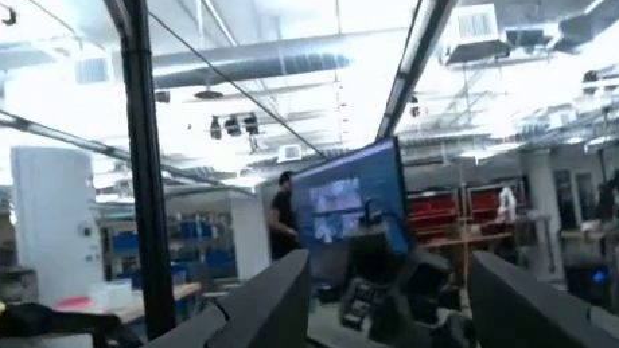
What distance is the spot at [604, 30] from the camera at in m? Roughly is fine. Digits only.

3.7

depth from camera for the spot at [549, 39]
Measure in m. Roughly is fine. Digits only.

3.8

The spot at [3, 210] is how far from the camera in m? Roughly is fine. Digits only.

4.3

Camera distance of the spot at [30, 199] in m? Roughly is fine. Digits only.

4.1

